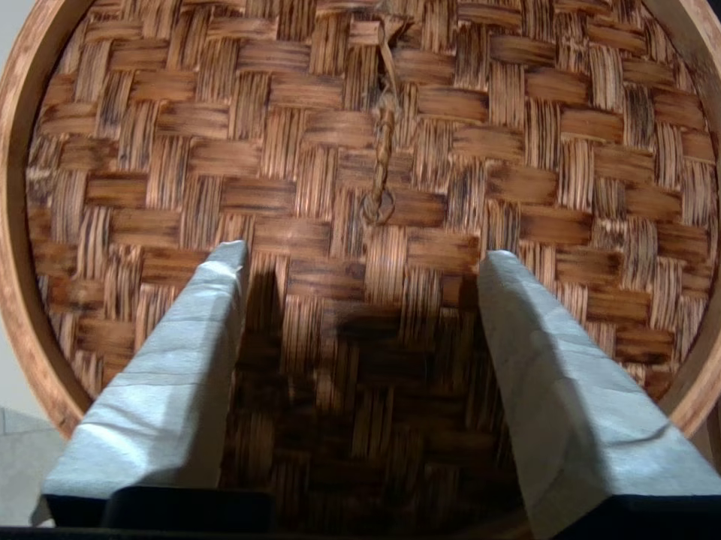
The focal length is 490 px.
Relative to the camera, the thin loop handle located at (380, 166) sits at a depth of 0.167 m.
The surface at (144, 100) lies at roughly 0.165 m from the camera.
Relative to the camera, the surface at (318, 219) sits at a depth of 0.165 m.
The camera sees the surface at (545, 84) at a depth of 0.177 m.
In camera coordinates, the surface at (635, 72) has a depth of 0.184 m.
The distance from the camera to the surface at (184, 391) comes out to 0.087 m.
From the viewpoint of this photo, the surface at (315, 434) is 0.158 m away.
